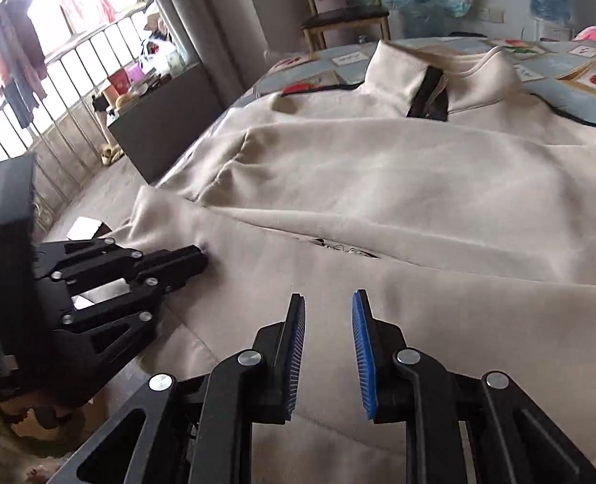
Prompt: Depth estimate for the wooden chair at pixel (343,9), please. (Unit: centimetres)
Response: I'd estimate 116.9 centimetres.

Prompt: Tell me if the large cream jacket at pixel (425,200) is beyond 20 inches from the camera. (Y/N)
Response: N

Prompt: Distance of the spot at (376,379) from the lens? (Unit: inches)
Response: About 2.9 inches.

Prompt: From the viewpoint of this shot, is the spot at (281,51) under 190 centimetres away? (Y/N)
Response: Y

